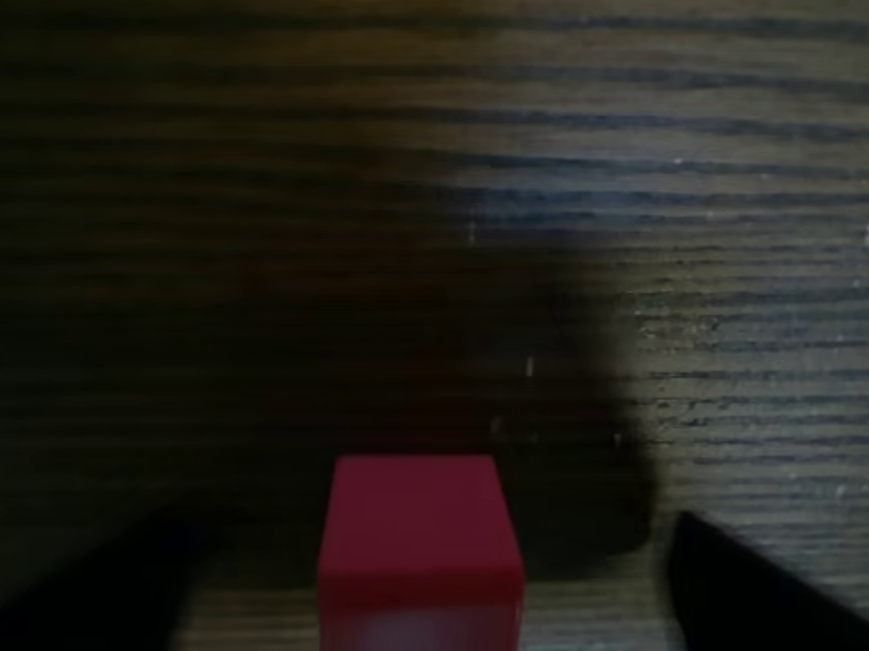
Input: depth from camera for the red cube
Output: 74 mm
